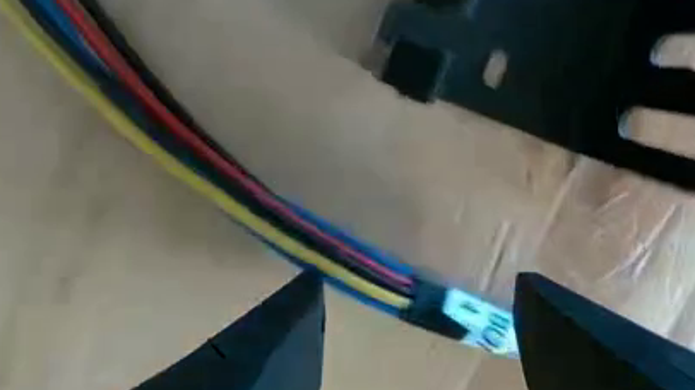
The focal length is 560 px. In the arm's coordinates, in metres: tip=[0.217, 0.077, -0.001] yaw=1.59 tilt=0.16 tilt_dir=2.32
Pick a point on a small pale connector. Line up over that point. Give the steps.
Small pale connector: pixel (473, 315)
Where the gripper would land: (412, 273)
Gap right in the picture ≈ 0.014 m
Gap up in the picture ≈ -0.011 m
Picture right, in the arm's axes = (cos(yaw), sin(yaw)) = (cos(1.59), sin(1.59)) = (-0.019, 1.000)
Picture up, in the arm's axes = (-sin(yaw), cos(yaw)) = (-1.000, -0.019)
Move = gap right · picture right + gap up · picture up = 0.014 · (-0.019, 1.000) + (-0.011) · (-1.000, -0.019) = (0.011, 0.014) m
Target = tip + move = (0.217, 0.077) + (0.011, 0.014) = (0.228, 0.091) m
Length of the move = √(0.011² + 0.014²) = 0.018 m
Already lined up (within 0.02 m)? 0.018 < 0.02, so yes
